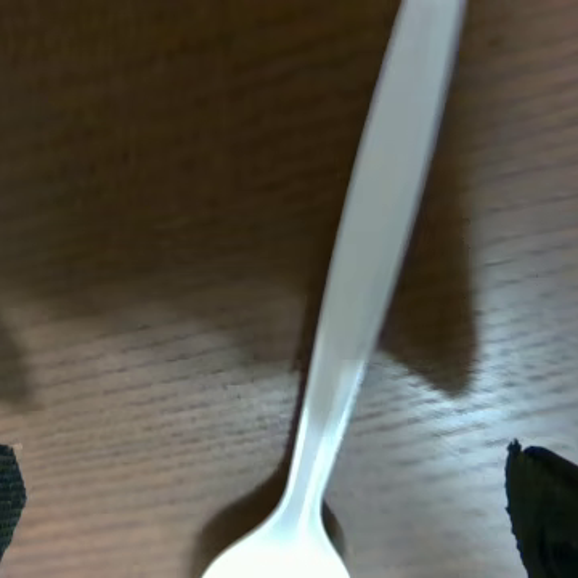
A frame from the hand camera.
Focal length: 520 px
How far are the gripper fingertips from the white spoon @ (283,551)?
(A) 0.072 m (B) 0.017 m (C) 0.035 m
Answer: (C)
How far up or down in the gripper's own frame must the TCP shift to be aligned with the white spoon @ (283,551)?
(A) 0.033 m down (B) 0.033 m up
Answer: (A)
